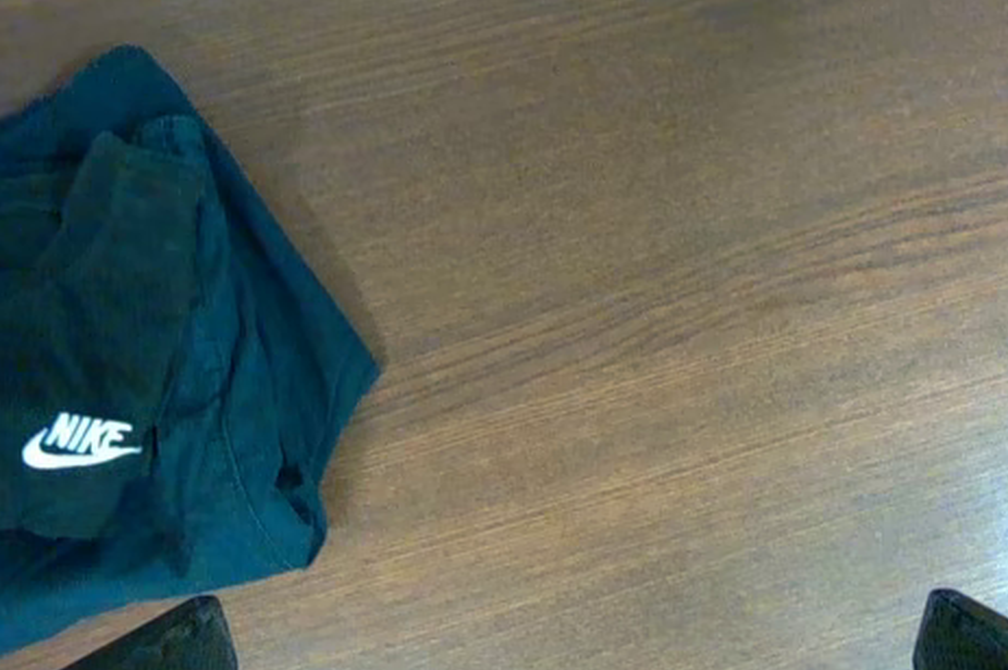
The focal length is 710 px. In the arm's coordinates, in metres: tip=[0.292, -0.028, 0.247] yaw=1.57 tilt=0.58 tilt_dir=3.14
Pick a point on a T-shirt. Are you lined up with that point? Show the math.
T-shirt: pixel (112, 449)
Spot straight below the gripper: (576, 516)
Offset right in the picture ~ -0.195 m
Offset up in the picture ~ 0.029 m
Picture right, in the arm's axes = (cos(yaw), sin(yaw)) = (cos(1.57), sin(1.57)) = (0.001, 1.000)
Picture up, in the arm's axes = (-sin(yaw), cos(yaw)) = (-1.000, 0.001)
Move = offset right * picture right + offset up * picture up = -0.195 * (0.001, 1.000) + 0.029 * (-1.000, 0.001) = (-0.029, -0.195) m
New position = tip + move = (0.292, -0.028) + (-0.029, -0.195) = (0.263, -0.223) m
Distance to move = sqrt((-0.029)**2 + (-0.195)**2) = 0.197 m
Lined up (within 0.02 m)? 0.197 >= 0.02, so no
